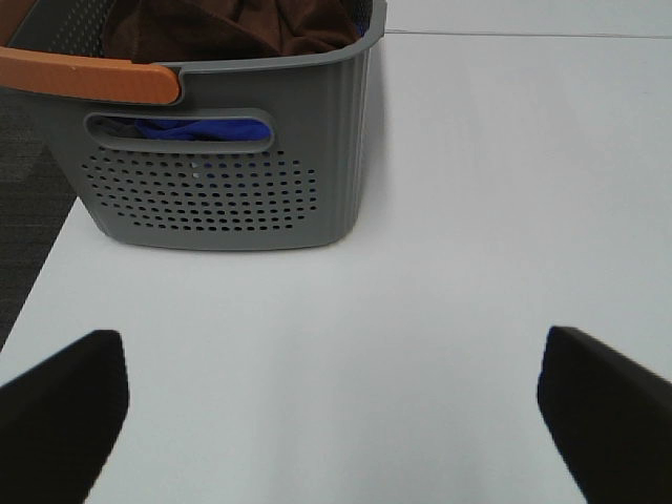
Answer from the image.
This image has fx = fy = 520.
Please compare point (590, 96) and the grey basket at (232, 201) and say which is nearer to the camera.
the grey basket at (232, 201)
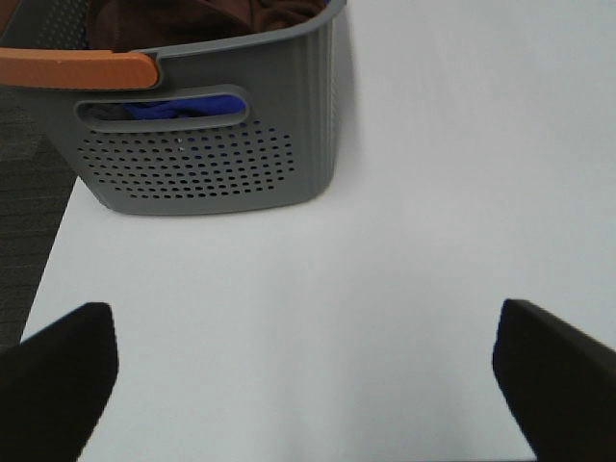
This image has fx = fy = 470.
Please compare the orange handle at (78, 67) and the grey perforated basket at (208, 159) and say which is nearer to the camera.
the orange handle
